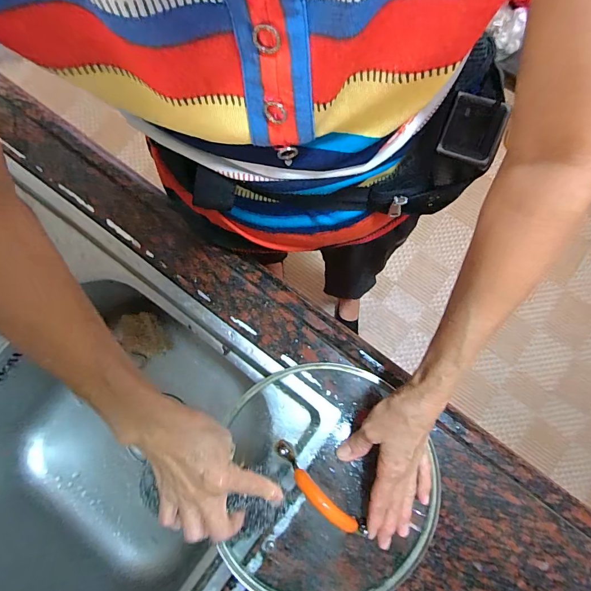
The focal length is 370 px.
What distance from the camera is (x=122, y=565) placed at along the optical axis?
540 mm

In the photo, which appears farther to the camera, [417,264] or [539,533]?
[417,264]

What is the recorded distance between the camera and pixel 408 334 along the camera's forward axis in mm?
1180

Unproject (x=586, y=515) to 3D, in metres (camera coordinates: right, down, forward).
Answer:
(0.310, 0.234, 0.377)

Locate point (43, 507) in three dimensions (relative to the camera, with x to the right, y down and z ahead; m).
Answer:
(-0.366, 0.310, 0.559)

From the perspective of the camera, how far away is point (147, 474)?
394 mm

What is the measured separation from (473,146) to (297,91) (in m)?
0.174

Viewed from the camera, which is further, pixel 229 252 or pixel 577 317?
pixel 577 317

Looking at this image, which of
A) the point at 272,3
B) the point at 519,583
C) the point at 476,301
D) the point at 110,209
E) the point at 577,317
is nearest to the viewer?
the point at 272,3

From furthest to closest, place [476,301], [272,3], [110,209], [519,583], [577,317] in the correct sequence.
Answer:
[577,317]
[110,209]
[519,583]
[476,301]
[272,3]

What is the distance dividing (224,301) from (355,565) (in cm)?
32.1

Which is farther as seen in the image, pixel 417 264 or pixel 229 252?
pixel 417 264

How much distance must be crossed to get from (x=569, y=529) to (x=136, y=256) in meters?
0.571

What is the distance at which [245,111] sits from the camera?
0.761 feet

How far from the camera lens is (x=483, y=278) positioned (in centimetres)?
27.4

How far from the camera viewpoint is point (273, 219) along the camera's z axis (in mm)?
350

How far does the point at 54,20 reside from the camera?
7.54 inches

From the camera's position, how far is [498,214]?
26.1 centimetres

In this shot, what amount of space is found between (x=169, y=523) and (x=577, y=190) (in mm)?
412

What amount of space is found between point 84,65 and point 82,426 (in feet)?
1.856

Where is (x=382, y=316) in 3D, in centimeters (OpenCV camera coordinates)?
(29.0, 6.9, 122.2)

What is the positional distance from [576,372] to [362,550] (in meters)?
1.075

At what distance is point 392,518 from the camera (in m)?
0.350
